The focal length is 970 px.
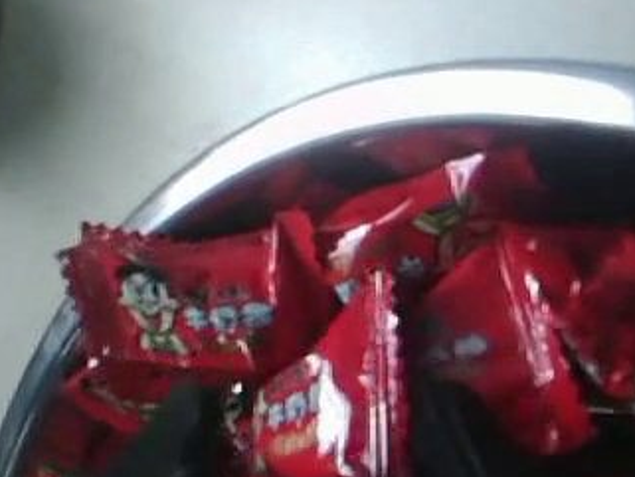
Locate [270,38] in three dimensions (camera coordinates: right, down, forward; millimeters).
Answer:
(-10, -42, 205)

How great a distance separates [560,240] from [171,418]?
0.161ft

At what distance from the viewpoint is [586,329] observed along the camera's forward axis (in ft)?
0.366

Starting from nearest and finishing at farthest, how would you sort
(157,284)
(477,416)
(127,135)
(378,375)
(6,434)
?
(477,416), (378,375), (157,284), (6,434), (127,135)

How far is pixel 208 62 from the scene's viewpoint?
0.719 feet

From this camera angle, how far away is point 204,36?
22.1 centimetres

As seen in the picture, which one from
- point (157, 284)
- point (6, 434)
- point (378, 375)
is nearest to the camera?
point (378, 375)

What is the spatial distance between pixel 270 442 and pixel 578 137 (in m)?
0.060

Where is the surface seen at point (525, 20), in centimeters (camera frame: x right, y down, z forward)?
(3.4, -3.6, 16.0)

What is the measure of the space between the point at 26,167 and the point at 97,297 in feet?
0.412

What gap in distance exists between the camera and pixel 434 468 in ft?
0.339

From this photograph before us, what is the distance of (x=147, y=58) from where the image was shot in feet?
0.777

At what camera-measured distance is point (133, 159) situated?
0.779 ft

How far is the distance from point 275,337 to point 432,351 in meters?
0.025

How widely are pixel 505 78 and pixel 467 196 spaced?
0.067 ft

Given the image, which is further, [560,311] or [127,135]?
[127,135]

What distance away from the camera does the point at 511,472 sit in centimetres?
9.4

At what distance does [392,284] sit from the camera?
0.134 metres

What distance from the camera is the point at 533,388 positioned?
12.6 centimetres

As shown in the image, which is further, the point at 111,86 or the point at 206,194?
the point at 111,86

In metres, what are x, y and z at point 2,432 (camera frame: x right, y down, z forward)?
(-0.062, 0.038, 0.196)

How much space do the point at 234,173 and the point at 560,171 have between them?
5.6 cm

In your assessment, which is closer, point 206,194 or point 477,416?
point 477,416
